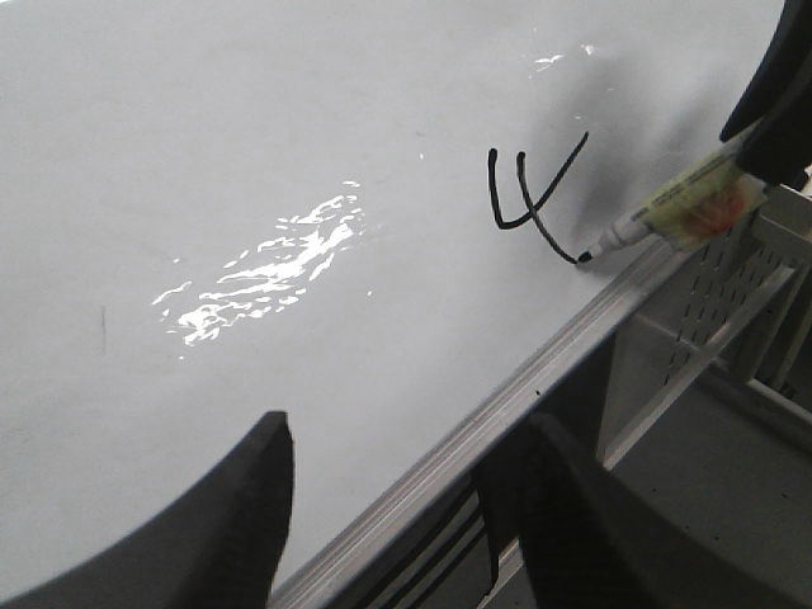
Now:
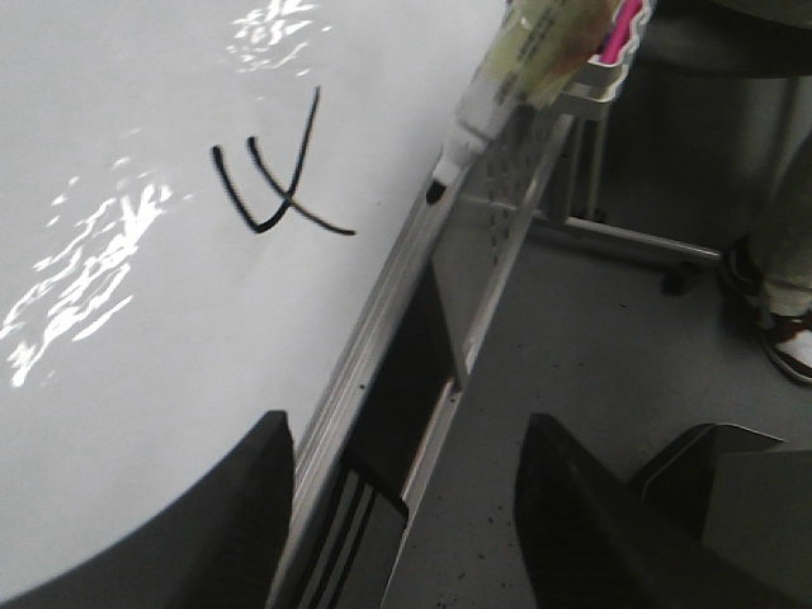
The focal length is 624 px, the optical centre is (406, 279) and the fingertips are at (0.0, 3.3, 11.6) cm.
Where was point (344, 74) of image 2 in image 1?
[611, 131]
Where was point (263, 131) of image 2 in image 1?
[533, 151]
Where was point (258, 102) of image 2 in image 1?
[536, 127]
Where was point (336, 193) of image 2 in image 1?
[571, 223]
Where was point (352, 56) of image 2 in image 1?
[623, 119]
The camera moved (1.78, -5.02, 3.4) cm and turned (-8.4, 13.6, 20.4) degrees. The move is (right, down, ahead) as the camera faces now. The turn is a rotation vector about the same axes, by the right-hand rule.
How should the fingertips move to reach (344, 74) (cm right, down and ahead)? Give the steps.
Same point in image 1: (611, 131)
Lens distortion: small
With the camera's turn undone = (611, 131) rotated by (8.4, -13.6, -20.4) degrees = (385, 1)
Disparity in y = 1 - 74 = -73 px
Pixels from centre = 1 - 279 = -278 px
Depth = (focal length * move down - pixels from centre * move ahead) / disparity = (624 * (-5.02) - (-278) * 3.4) / (-73) = (-3132.48 - (-945.2)) / (-73) = -2187.28 / (-73) = 30.0 cm
Right of the camera = (x - centre x) * depth / focal length = (344 - 406) * 30.0 / 624 = -3.0 cm
Down from the camera = (y - centre y) * depth / focal length = (74 - 279) * 30.0 / 624 = -9.9 cm
From the fingertips = (right, down, depth) - fingertips = (-3.0, -9.9, 30.0) - (0.0, 3.3, 11.6) = (-3.0, -13.2, 18.4) cm
Between the fingers? no
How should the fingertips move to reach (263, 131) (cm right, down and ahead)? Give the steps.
Same point in image 1: (533, 151)
Lens distortion: small
With the camera's turn undone = (533, 151) rotated by (8.4, -13.6, -20.4) degrees = (318, 44)
Disparity in y = 44 - 131 = -87 px
Pixels from centre = 44 - 279 = -235 px
Depth = (focal length * move down - pixels from centre * move ahead) / disparity = (624 * (-5.02) - (-235) * 3.4) / (-87) = (-3132.48 - (-799)) / (-87) = -2333.48 / (-87) = 26.8 cm
Right of the camera = (x - centre x) * depth / focal length = (263 - 406) * 26.8 / 624 = -6.1 cm
Down from the camera = (y - centre y) * depth / focal length = (131 - 279) * 26.8 / 624 = -6.4 cm
From the fingertips = (right, down, depth) - fingertips = (-6.1, -6.4, 26.8) - (0.0, 3.3, 11.6) = (-6.1, -9.7, 15.2) cm
Between the fingers? no
